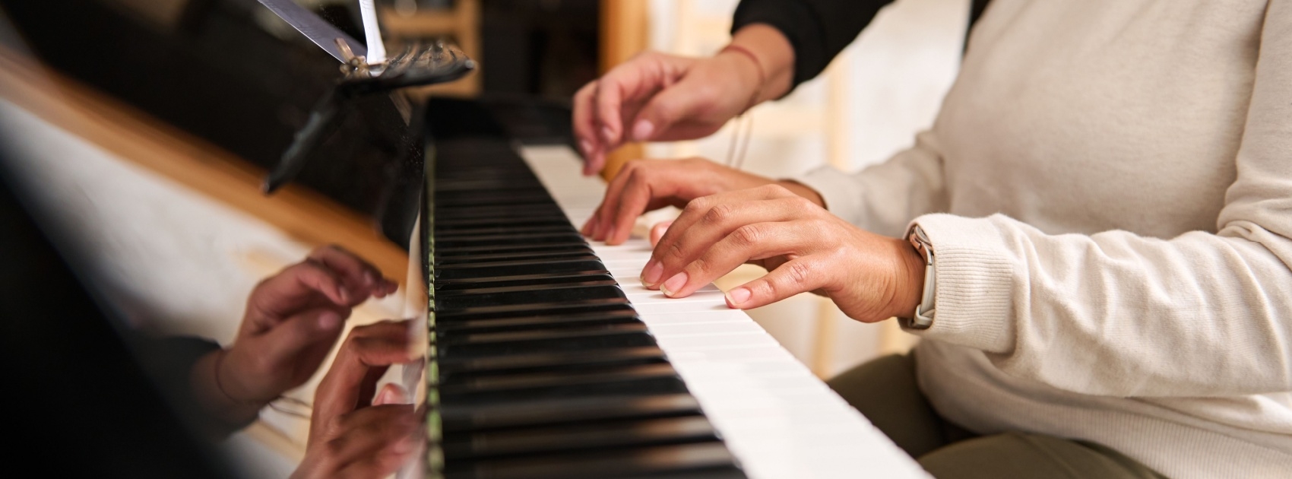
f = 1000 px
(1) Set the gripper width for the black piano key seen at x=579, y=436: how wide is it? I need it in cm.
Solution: Just about 1.0 centimeters.
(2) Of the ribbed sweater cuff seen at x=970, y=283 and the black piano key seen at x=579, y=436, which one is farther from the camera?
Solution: Probably the ribbed sweater cuff.
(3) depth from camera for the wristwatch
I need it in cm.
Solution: Depth: 51.7 centimeters.
